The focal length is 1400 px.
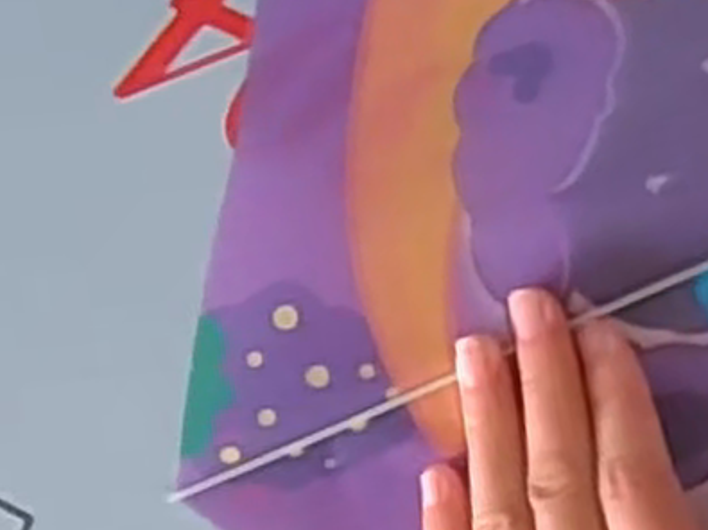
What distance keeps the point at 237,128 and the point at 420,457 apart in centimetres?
10.0

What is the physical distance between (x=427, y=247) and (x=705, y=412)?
0.270 feet

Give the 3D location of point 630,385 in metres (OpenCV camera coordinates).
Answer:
(0.067, 0.029, 0.337)

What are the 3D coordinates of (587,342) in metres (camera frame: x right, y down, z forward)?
(0.058, 0.019, 0.347)

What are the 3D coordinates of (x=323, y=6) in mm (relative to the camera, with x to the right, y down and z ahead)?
(-8, -69, 372)

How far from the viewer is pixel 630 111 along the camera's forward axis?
13.88 inches

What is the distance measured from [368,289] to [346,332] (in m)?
0.012

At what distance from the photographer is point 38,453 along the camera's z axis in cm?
38.6

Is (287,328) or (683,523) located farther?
(287,328)

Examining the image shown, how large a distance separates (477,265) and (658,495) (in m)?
0.075

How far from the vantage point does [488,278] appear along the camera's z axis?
14.05 inches

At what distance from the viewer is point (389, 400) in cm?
36.4

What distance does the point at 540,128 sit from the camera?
0.358 metres

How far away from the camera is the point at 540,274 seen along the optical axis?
1.167 ft

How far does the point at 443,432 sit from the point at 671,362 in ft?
0.199

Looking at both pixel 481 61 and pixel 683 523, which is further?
pixel 481 61

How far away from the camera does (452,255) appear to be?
359mm

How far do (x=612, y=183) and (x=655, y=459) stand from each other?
0.235ft

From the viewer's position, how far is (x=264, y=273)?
364mm

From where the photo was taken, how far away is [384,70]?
0.368 meters
